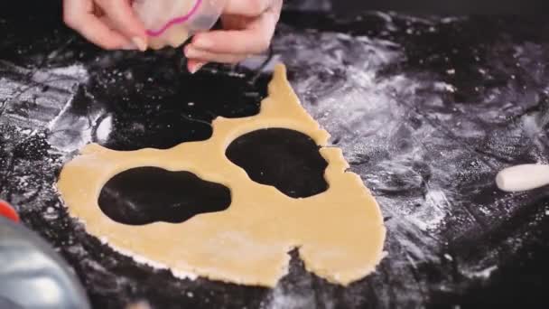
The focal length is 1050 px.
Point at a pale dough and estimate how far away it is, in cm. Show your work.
Pixel: (250, 214)
Edges: (58, 187), (383, 222)
Size in pixels = √((383 - 58)² + (222 - 187)²) = 327 px
Real size ≈ 31.0 cm
Depth = focal length × real size / size in pixels = 1050 × 31.0 / 327 = 99.5 cm
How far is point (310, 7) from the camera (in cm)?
141.3
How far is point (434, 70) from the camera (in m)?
1.28
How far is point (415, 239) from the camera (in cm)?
99.4
